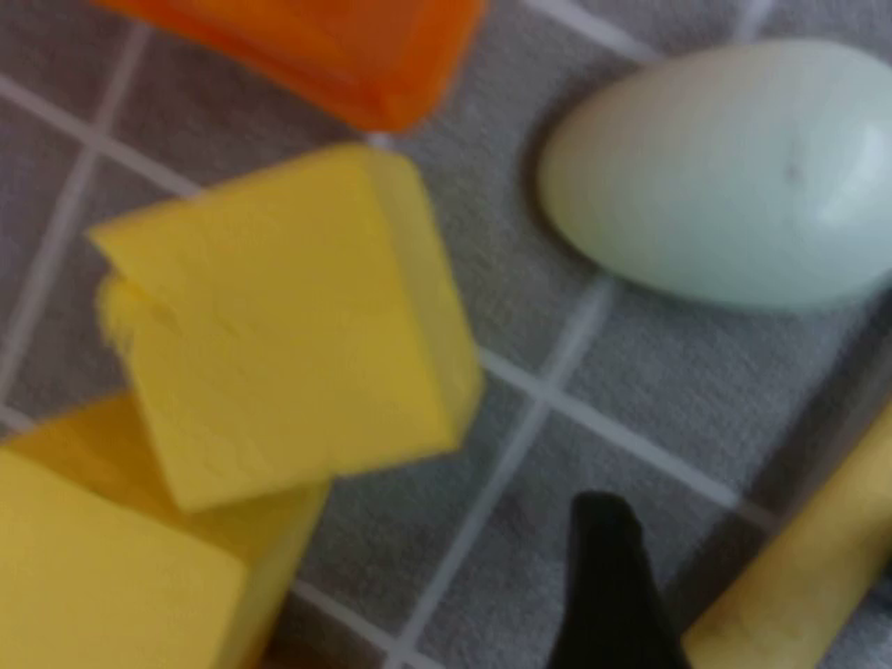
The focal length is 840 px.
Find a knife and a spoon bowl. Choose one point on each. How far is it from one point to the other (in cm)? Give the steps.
Knife: at (809, 570), depth ≈ 12.6 cm
Spoon bowl: at (726, 173), depth ≈ 11.5 cm
Offset across the image ≈ 5.9 cm
Depth offset = 12.6 − 11.5 = 1.1 cm
Straight-line distance = √(offset across the image² + depth offset²) = √(5.9² + 1.1²) = 6.0 cm
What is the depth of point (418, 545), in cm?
14.9
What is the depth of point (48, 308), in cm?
15.3
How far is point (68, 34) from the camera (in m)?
0.144
